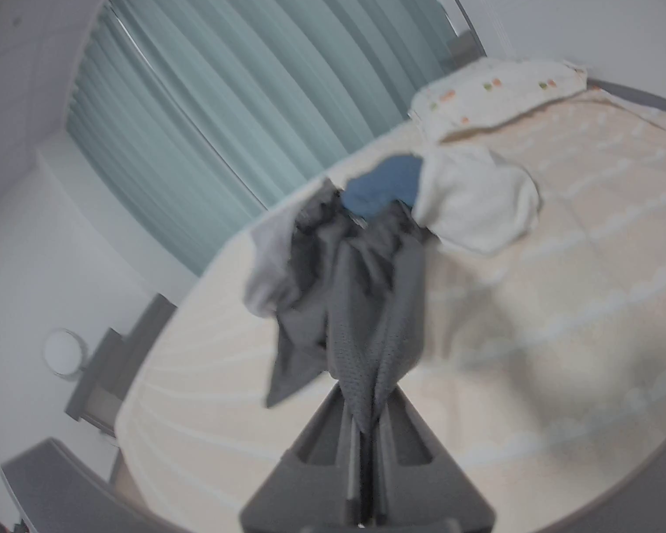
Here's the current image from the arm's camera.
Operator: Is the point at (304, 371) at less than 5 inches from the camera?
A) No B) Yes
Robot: A
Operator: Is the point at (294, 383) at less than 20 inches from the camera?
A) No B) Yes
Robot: B
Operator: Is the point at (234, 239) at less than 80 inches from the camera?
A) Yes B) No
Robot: A
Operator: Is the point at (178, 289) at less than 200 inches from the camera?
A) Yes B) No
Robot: A
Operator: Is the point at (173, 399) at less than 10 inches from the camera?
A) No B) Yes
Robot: A
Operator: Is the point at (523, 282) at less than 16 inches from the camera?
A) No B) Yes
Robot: B
